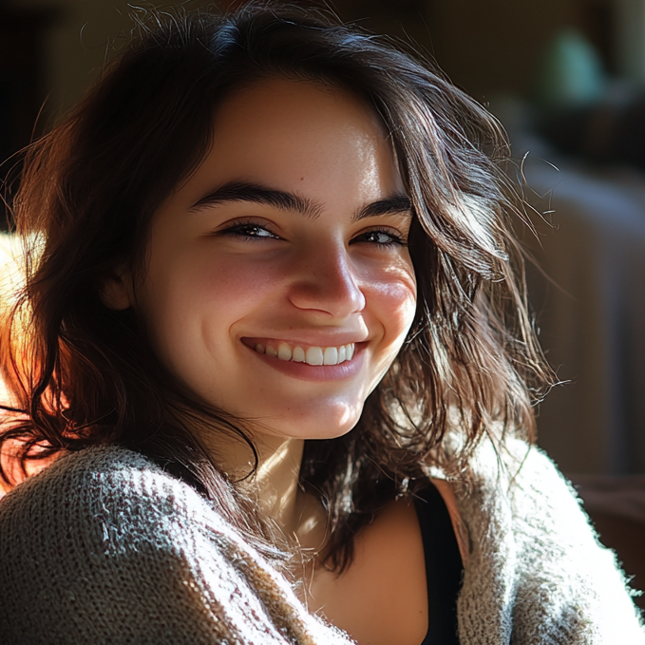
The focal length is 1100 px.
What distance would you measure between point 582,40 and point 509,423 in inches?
123

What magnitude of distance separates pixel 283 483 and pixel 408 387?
0.17 meters

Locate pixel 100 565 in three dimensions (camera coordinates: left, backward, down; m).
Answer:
(0.12, -0.59, 0.13)

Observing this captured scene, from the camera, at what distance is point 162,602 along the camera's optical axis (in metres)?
0.59

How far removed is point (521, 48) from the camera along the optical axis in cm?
445

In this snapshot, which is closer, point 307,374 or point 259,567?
point 259,567

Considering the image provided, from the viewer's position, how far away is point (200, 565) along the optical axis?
0.60 meters

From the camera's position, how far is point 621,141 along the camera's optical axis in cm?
297

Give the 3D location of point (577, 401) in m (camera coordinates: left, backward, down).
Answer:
(-0.53, -2.33, 0.17)

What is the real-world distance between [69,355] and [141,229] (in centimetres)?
11

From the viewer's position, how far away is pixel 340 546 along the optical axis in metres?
0.89

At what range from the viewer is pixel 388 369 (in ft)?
3.09

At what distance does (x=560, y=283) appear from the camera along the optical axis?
2334 mm

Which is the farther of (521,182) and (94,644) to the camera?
(521,182)

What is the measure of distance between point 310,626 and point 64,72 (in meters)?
4.78

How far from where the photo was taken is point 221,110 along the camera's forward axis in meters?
0.76

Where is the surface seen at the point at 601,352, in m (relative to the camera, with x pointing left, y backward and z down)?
(-0.57, -2.28, 0.06)

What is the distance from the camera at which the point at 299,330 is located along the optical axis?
738 millimetres

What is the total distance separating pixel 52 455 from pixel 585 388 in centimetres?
163

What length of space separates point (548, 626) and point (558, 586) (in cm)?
4

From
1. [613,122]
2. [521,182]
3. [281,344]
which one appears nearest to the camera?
[281,344]

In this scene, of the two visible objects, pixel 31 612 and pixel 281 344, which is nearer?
pixel 31 612

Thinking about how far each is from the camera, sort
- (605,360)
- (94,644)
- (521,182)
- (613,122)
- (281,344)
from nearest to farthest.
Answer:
(94,644) → (281,344) → (521,182) → (605,360) → (613,122)
